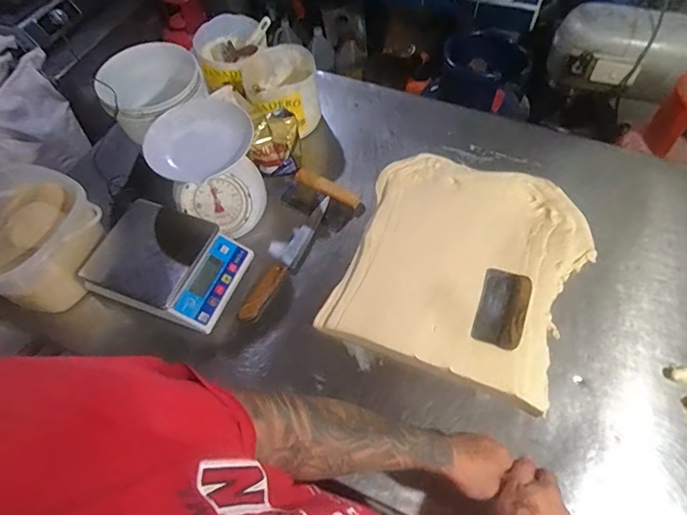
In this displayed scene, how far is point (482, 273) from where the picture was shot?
0.805 metres

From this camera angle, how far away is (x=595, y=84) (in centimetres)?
136.8

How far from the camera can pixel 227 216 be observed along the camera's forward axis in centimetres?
87.5

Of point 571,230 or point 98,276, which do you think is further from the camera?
point 571,230

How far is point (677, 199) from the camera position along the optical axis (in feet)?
3.047

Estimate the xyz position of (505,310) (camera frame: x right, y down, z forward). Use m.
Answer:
(0.275, 0.089, 0.759)

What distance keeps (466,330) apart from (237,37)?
842mm

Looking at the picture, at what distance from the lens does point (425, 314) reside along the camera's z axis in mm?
772

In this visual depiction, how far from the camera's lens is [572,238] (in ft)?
2.773

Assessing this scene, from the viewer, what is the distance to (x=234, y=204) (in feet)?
2.850

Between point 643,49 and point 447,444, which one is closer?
point 447,444

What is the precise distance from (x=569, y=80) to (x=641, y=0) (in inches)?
12.14

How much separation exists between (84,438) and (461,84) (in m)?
1.268

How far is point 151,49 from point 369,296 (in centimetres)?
69.0

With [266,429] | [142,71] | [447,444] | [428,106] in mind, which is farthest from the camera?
[428,106]

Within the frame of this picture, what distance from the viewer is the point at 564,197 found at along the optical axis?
2.933ft

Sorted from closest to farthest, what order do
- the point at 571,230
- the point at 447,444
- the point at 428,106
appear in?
1. the point at 447,444
2. the point at 571,230
3. the point at 428,106

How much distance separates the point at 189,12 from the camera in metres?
2.006

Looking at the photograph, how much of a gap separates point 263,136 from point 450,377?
1.860 feet

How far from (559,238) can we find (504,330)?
0.235 m

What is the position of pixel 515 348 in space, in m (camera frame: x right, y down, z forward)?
(0.277, 0.146, 0.721)

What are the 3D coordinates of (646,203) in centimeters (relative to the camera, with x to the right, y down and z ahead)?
(61.3, -10.9, 90.8)

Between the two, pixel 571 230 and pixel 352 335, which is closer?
pixel 352 335
